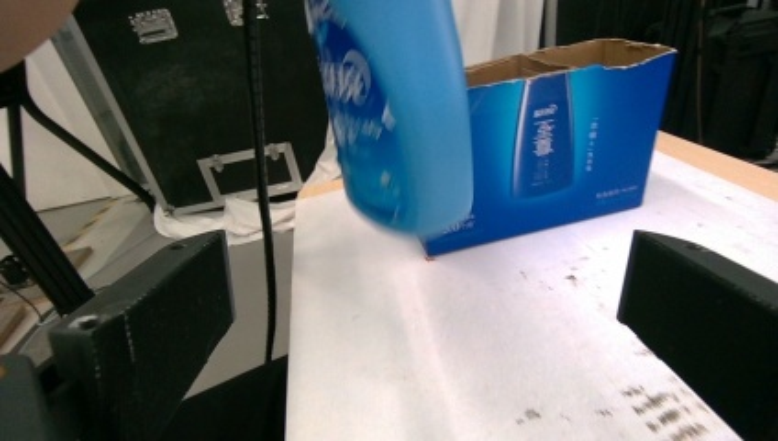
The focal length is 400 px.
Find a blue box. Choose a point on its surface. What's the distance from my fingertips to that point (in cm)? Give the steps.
Where the fingertips would meet: at (419, 250), depth: about 11.2 cm
Blue box: at (567, 101), depth: about 35.5 cm
Forward = object depth - fingertip depth = 35.5 - 11.2 = 24.3 cm
Right of the fingertips: about 15.3 cm
Down from the fingertips: about -11.5 cm
Distance = sqrt(forward^2 + right^2 + down^2) = sqrt(24.3^2 + 15.3^2 + (-11.5)^2) = 30.9 cm
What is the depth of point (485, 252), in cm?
40.9
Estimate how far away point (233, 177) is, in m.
1.902
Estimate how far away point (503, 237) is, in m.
0.420
